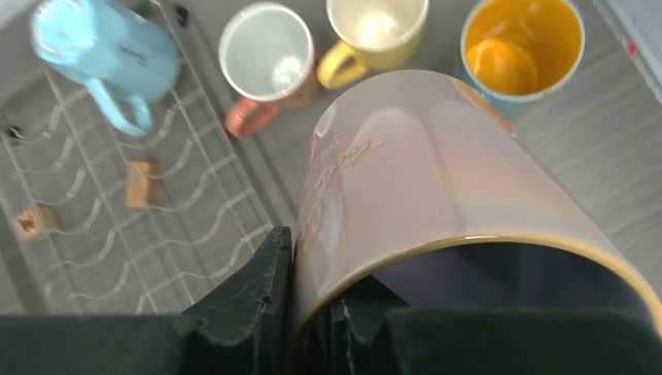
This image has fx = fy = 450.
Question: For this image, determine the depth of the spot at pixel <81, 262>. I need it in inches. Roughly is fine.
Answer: 20

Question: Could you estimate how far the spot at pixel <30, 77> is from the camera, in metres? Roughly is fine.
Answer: 0.54

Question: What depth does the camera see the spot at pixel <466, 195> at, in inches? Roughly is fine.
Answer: 4

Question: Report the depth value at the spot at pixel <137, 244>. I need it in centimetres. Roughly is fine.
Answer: 51

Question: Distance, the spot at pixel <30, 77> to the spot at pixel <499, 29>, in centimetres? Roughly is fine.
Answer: 54

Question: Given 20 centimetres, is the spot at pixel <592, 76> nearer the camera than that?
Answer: No.

